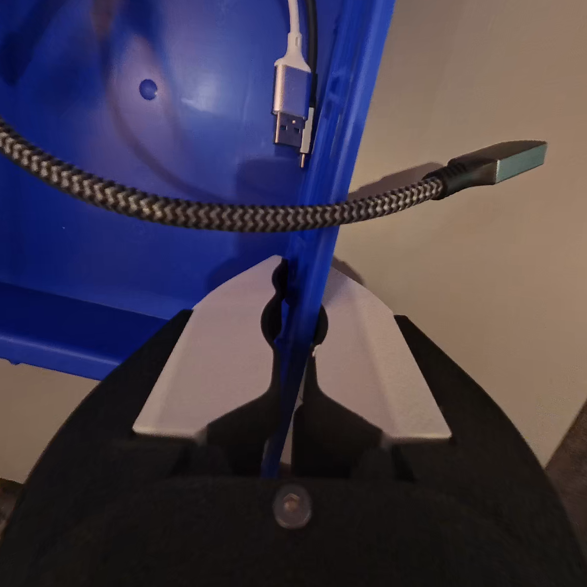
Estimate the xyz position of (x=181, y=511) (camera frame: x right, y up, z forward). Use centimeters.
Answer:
(-1.7, -3.3, 4.9)

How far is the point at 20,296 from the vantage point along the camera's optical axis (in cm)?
19.7

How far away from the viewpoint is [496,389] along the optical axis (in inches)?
8.19

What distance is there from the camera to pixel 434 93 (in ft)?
0.526

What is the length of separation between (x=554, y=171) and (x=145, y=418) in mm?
216

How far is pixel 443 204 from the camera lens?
0.176m

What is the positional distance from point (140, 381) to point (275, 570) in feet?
0.155

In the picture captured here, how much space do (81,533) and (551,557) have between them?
6.9 centimetres

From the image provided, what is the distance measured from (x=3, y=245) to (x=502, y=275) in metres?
0.300

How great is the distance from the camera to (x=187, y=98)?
0.164 meters

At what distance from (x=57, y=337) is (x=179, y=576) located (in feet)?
0.554

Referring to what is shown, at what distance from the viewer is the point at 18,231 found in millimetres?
195

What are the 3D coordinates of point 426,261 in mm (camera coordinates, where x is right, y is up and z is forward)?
(78, 19, 186)

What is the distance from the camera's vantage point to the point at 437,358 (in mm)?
81

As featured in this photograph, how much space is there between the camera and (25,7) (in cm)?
15.6

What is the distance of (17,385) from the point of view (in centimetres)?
23.7

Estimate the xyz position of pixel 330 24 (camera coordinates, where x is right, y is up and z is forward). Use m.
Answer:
(0.018, 0.126, 0.146)
